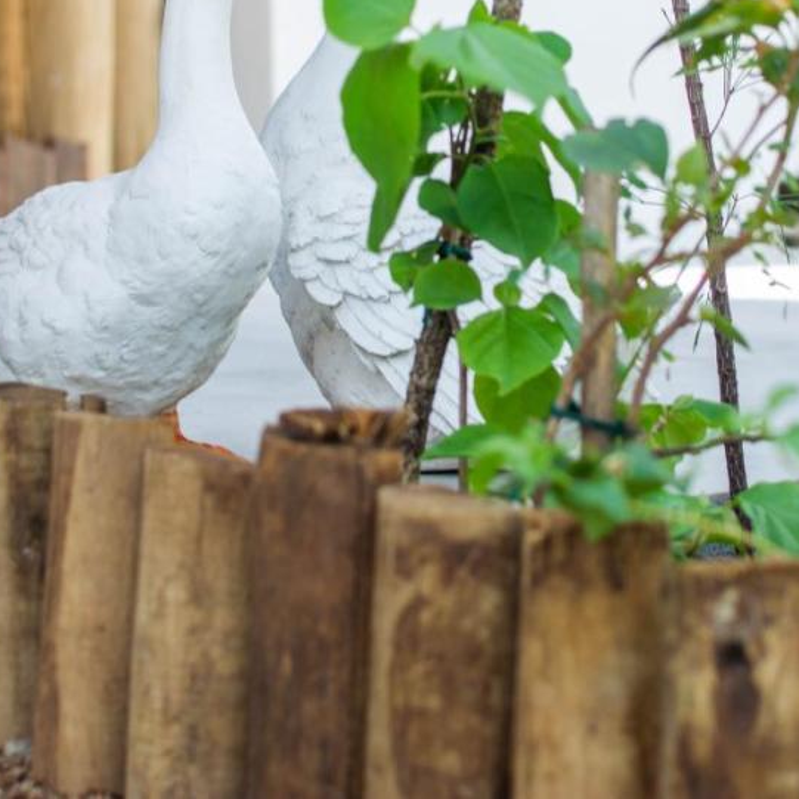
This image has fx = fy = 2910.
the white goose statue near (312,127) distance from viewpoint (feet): 9.5
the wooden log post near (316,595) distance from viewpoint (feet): 6.8
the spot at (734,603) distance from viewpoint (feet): 6.2
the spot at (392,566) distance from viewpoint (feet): 6.6
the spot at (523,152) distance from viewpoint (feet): 7.4
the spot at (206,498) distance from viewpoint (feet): 7.1
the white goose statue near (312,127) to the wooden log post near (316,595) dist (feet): 2.9
